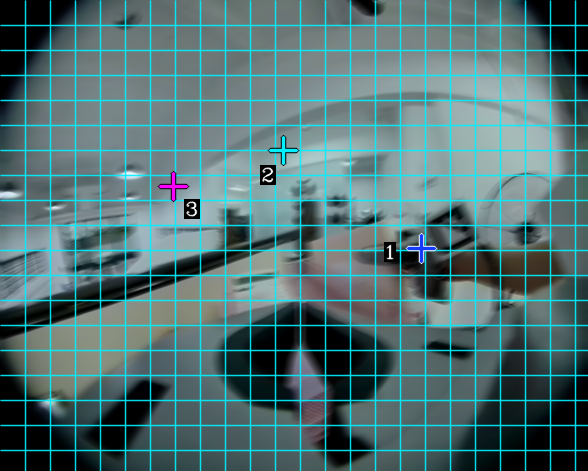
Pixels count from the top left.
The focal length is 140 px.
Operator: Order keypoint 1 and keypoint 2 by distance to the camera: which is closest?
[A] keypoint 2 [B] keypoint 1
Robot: B
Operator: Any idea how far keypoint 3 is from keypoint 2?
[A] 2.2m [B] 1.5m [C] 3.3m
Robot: C
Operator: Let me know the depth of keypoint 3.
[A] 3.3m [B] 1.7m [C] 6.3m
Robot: A
